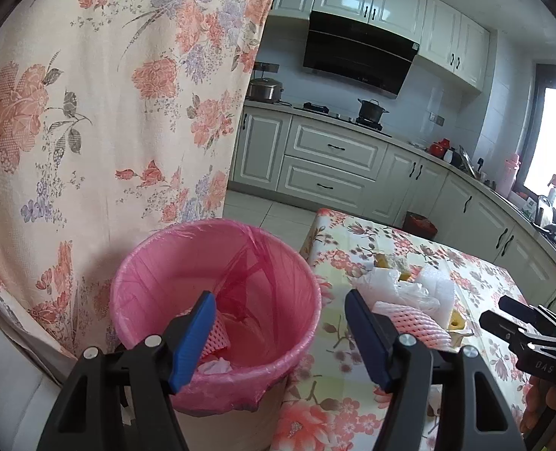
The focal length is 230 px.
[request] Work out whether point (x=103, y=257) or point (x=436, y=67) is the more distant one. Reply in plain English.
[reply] Of the pair point (x=103, y=257) and point (x=436, y=67), the one farther out is point (x=436, y=67).
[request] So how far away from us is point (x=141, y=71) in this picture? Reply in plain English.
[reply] Point (x=141, y=71) lies at roughly 22.6 cm from the camera.
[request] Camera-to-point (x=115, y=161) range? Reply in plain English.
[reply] As far as I can tell, point (x=115, y=161) is 25.4 cm from the camera.
